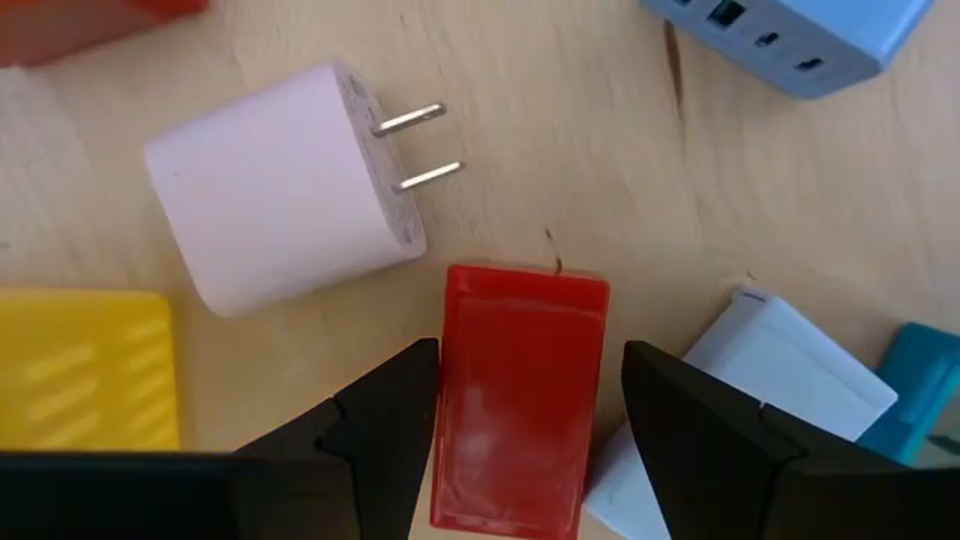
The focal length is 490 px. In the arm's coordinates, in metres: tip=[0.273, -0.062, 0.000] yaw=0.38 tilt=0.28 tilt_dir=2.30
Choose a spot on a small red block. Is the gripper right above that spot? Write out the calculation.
Small red block: pixel (518, 398)
Going straight down, the gripper lands at: (529, 359)
Gap right in the picture: about -0.002 m
Gap up in the picture: about -0.008 m
Picture right, in the arm's axes = (cos(yaw), sin(yaw)) = (cos(0.38), sin(0.38)) = (0.929, 0.371)
Picture up, in the arm's axes = (-sin(yaw), cos(yaw)) = (-0.371, 0.929)
Move = gap right * picture right + gap up * picture up = -0.002 * (0.929, 0.371) + (-0.008) * (-0.371, 0.929) = (0.001, -0.008) m
Target = tip + move = (0.273, -0.062) + (0.001, -0.008) = (0.274, -0.070) m
Length of the move = sqrt(0.001^2 + (-0.008)^2) = 0.008 m
Lined up (within 0.02 m)? 0.008 < 0.02, so yes
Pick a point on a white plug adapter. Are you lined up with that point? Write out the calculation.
White plug adapter: pixel (284, 183)
Going straight down, the gripper lands at: (529, 359)
Gap right in the picture: about -0.048 m
Gap up in the picture: about 0.039 m
Picture right, in the arm's axes = (cos(yaw), sin(yaw)) = (cos(0.38), sin(0.38)) = (0.929, 0.371)
Picture up, in the arm's axes = (-sin(yaw), cos(yaw)) = (-0.371, 0.929)
Move = gap right * picture right + gap up * picture up = -0.048 * (0.929, 0.371) + 0.039 * (-0.371, 0.929) = (-0.059, 0.018) m
Target = tip + move = (0.273, -0.062) + (-0.059, 0.018) = (0.214, -0.044) m
Length of the move = sqrt((-0.059)^2 + 0.018^2) = 0.062 m
Lined up (within 0.02 m)? 0.062 >= 0.02, so no
